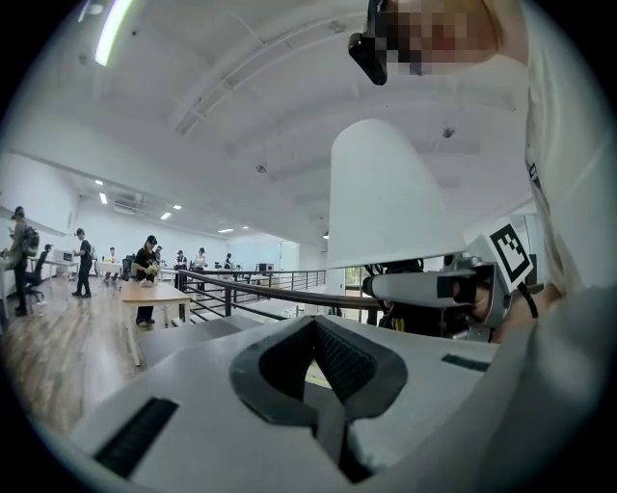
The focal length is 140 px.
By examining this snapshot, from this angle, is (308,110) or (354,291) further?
(354,291)

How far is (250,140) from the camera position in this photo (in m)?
2.481

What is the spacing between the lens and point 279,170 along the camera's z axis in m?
3.588

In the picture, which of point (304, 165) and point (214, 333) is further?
point (304, 165)

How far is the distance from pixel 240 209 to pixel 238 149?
145.2 centimetres

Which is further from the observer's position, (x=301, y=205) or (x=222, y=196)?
(x=301, y=205)

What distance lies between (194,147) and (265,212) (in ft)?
8.254

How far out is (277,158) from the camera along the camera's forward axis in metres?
3.112

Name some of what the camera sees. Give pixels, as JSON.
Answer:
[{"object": "shade", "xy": [385, 193]}, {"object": "wooden table", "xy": [154, 294]}]

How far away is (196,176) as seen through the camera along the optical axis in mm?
2362

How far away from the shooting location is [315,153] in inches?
117.42

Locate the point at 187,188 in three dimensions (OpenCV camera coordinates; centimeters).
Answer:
(-236.3, -111.7, 224.3)

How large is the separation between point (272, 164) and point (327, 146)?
1425mm

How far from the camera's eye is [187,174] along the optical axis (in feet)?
7.184

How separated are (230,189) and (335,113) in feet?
9.163

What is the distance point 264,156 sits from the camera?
301.7 centimetres

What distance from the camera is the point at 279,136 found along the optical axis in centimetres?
246.1

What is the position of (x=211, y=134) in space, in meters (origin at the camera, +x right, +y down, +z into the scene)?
(-1.930, -2.213, 2.146)
